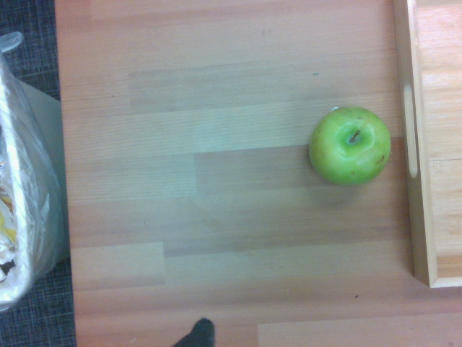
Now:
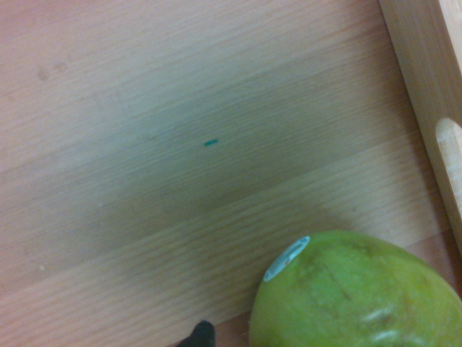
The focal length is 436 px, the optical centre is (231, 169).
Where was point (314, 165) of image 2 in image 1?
[353, 94]
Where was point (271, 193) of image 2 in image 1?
[333, 100]
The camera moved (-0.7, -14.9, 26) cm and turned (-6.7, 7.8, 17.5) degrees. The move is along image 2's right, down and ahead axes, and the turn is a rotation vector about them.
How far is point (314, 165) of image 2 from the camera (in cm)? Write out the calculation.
Same point in image 1: (353, 94)
Lens distortion: small
With the camera's turn undone = (353, 94) rotated by (6.7, -7.8, -17.5) degrees = (259, 19)
Shift in y = 19 - 165 = -146 px
Pixels from centre = 19 - 169 = -150 px
Depth = (focal length × move down - pixels from centre × move ahead) / shift = (436 × (-14.9) - (-150) × 26) / (-146) = (-6496.4 - (-3900)) / (-146) = -2596.4 / (-146) = 17.8 cm
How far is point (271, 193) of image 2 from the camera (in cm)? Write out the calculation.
Same point in image 1: (333, 100)
Lens distortion: small
With the camera's turn undone = (333, 100) rotated by (6.7, -7.8, -17.5) degrees = (242, 30)
Shift in y = 30 - 193 = -163 px
Pixels from centre = 30 - 169 = -139 px
Depth = (focal length × move down - pixels from centre × move ahead) / shift = (436 × (-14.9) - (-139) × 26) / (-163) = (-6496.4 - (-3614)) / (-163) = -2882.4 / (-163) = 17.7 cm
